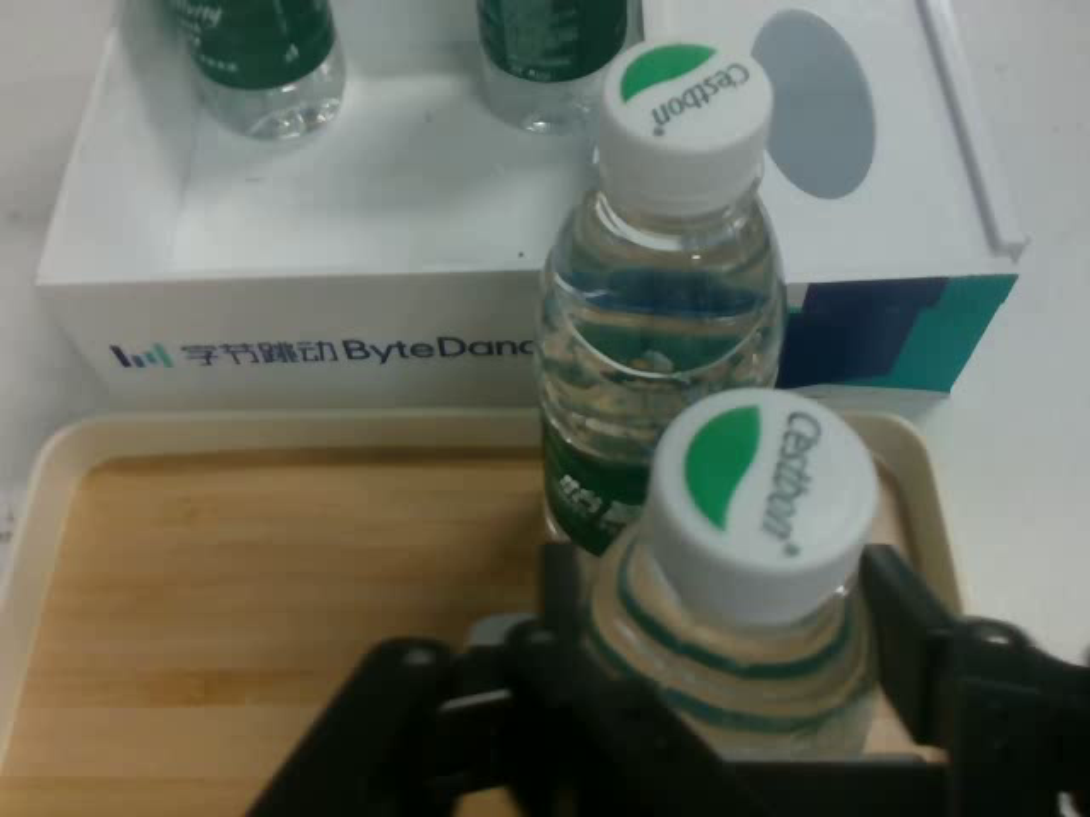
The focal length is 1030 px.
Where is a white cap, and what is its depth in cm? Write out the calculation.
Location: (687, 106)
Edges: (673, 217), (695, 45)
Size in pixels = √((695 - 673)² + (217 - 45)²) = 173 px
True size ≈ 3.3 cm
Distance from the camera = focal length × true size / size in pixels = 1030 × 3.3 / 173 = 19.6 cm
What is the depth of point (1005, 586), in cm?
33.6
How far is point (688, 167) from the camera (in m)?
0.187
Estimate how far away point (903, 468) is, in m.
0.350
